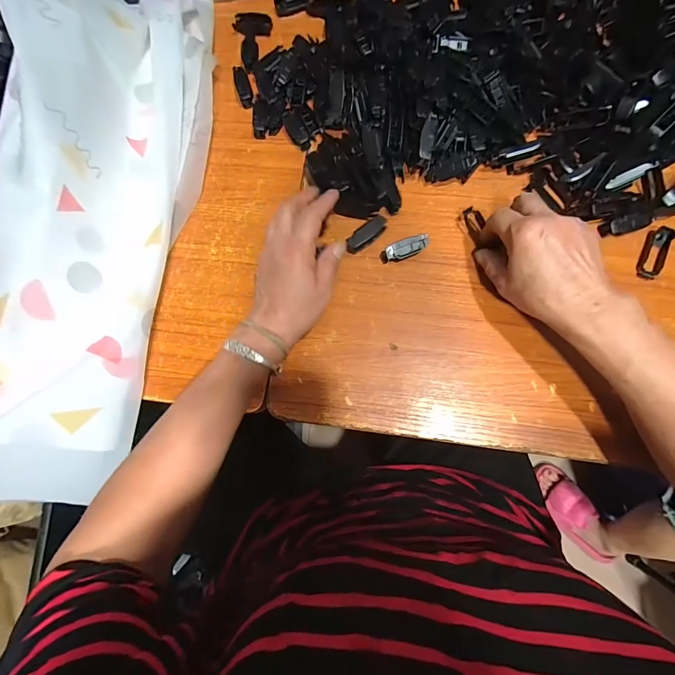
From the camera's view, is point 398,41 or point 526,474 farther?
point 526,474

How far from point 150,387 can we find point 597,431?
1.452 feet

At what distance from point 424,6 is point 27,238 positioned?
49.5cm

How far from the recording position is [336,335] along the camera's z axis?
1.210 ft

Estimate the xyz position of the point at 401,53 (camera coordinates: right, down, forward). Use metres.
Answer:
(0.068, -0.302, 0.375)

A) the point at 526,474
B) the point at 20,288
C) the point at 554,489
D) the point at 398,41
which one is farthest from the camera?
the point at 554,489

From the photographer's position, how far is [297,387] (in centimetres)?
35.8

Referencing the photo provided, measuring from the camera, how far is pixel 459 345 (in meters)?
0.36

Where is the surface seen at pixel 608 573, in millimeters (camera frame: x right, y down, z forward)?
(609, 532, 795)

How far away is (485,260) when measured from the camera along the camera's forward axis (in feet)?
1.15

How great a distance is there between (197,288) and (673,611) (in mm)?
1112

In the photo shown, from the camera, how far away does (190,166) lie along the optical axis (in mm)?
402

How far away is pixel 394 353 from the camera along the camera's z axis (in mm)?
361

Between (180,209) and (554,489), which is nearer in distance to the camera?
(180,209)

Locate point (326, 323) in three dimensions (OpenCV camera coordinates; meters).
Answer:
(-0.011, -0.015, 0.371)

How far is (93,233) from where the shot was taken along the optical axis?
1.188 feet

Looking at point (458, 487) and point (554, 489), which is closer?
point (458, 487)

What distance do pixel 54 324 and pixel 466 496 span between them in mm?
457

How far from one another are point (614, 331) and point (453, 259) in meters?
0.16

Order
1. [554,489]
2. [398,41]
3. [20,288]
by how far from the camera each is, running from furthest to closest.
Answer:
[554,489] → [398,41] → [20,288]

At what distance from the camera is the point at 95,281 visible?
365 mm

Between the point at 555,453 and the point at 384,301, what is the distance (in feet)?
0.71

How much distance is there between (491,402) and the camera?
345 mm
